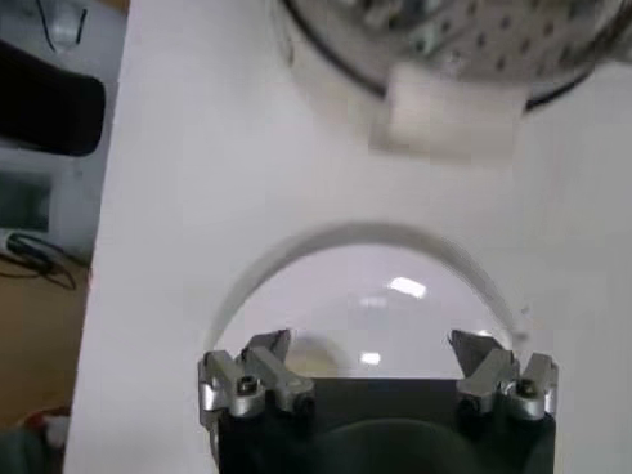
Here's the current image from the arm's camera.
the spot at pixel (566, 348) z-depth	17 in.
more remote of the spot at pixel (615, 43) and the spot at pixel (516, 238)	The spot at pixel (516, 238).
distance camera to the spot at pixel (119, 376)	17 in.
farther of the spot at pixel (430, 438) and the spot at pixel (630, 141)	The spot at pixel (630, 141).
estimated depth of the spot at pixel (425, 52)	9 in.
